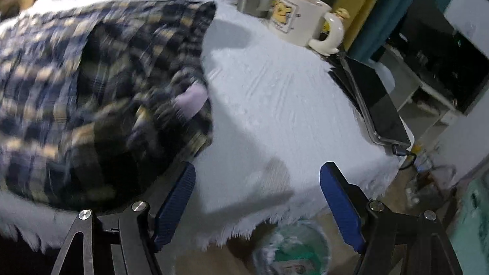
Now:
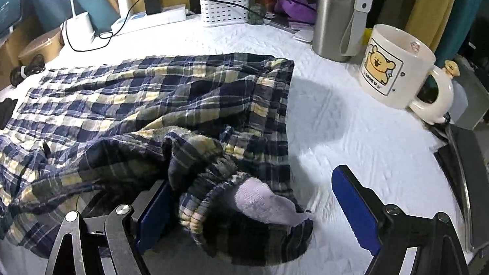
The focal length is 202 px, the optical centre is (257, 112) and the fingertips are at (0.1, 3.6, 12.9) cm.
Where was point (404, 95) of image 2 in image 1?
[303, 34]
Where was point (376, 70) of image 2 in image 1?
[279, 15]
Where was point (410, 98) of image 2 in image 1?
[309, 37]
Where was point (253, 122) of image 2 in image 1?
[179, 27]
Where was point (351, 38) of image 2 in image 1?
out of view
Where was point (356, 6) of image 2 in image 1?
out of view
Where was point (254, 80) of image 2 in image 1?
[185, 5]
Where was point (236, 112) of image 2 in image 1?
[170, 19]
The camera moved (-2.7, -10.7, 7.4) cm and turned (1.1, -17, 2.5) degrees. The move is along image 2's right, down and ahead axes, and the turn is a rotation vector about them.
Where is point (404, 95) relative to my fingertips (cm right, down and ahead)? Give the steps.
In image 1: (303, 34)
Lens distortion: too large to triangulate
Estimated depth ≈ 20.1 cm
Right of the camera ≈ 18.3 cm
Down from the camera ≈ -2.1 cm
From the fingertips = (right, down, depth) - fingertips = (18.3, -2.1, 20.1) - (0.1, 3.6, 12.9) = (18.2, -5.7, 7.2) cm
Between the fingers? no
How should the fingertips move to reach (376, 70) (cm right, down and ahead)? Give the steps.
In image 1: (279, 15)
Lens distortion: too large to triangulate
Estimated depth ≈ 21.2 cm
Right of the camera ≈ 14.6 cm
Down from the camera ≈ -5.0 cm
From the fingertips = (right, down, depth) - fingertips = (14.6, -5.0, 21.2) - (0.1, 3.6, 12.9) = (14.5, -8.6, 8.3) cm
Between the fingers? no
